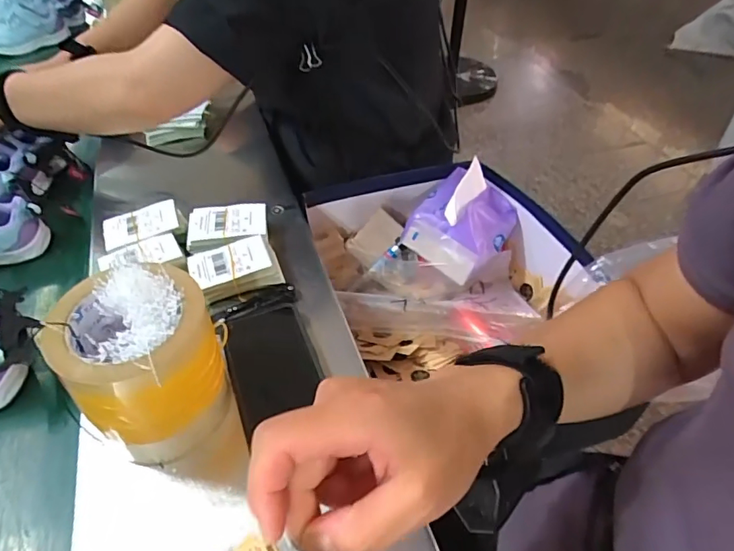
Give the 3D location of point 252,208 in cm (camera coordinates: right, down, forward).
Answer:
(-12.5, -7.3, 54.0)

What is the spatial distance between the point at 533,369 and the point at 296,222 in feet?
1.229

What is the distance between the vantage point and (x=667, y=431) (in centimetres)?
32.7

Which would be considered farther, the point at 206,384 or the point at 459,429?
the point at 206,384

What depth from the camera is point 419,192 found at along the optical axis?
0.712 meters

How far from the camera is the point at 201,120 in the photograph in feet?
2.275

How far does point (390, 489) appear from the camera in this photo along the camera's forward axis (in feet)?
0.672

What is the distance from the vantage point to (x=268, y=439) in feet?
0.625

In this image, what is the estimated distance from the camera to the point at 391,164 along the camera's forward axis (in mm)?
751

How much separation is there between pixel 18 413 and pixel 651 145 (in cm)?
247.1

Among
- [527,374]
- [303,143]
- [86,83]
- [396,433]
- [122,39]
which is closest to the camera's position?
[396,433]

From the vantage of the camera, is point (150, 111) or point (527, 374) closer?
point (527, 374)

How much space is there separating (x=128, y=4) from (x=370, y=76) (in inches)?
17.71

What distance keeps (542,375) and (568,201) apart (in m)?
1.712

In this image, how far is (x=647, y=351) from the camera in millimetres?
320

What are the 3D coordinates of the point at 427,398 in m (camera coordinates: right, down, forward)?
(0.027, 0.055, 0.228)

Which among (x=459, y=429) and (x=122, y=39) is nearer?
(x=459, y=429)

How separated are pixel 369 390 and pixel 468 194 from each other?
455mm

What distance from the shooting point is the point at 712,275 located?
0.277 metres

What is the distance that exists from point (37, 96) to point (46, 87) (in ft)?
0.049

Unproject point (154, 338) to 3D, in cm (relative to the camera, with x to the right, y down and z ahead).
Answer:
(-14.0, 4.1, 31.9)

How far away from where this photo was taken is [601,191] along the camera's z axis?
1.960 metres

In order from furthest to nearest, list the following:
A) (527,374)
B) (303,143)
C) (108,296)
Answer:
(303,143) → (108,296) → (527,374)
